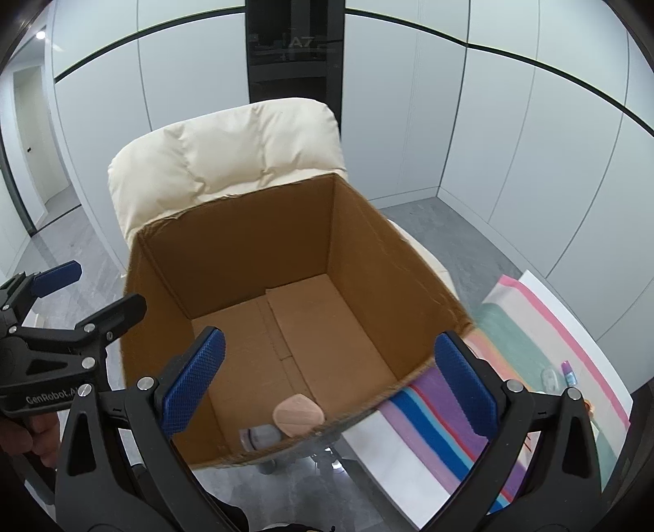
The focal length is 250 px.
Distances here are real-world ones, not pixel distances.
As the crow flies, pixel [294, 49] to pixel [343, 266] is 32.0 inches.
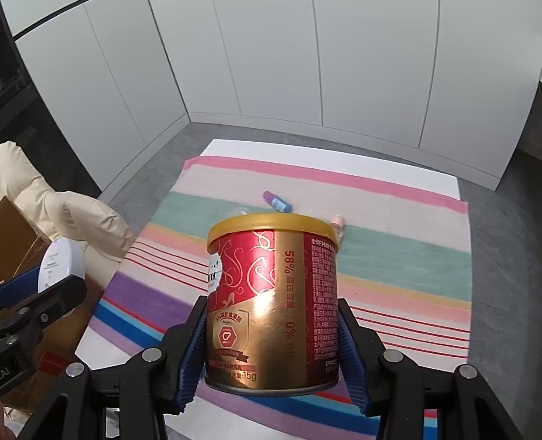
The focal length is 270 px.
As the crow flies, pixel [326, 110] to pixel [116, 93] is 41.3 inches.
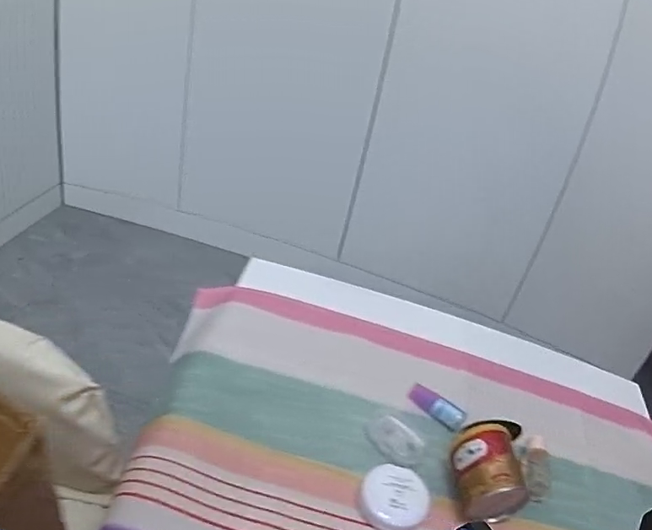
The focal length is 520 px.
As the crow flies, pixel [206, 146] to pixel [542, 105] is 32.9 inches.
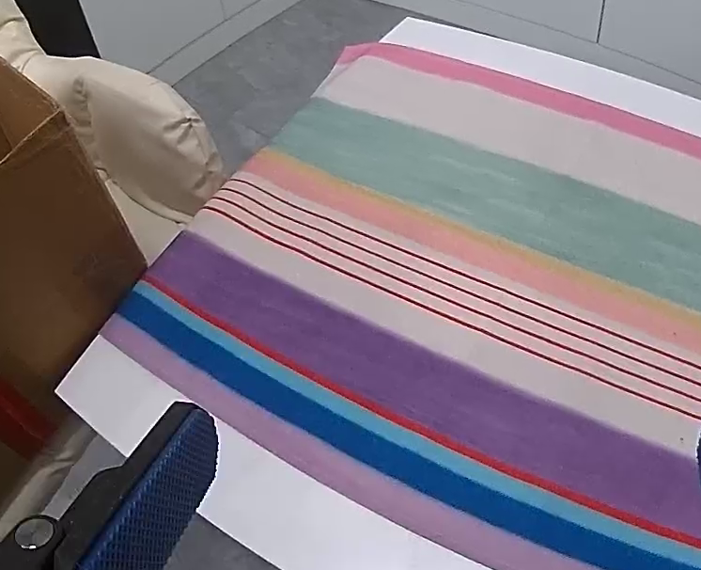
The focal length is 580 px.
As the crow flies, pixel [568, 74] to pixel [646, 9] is 29.1 inches.
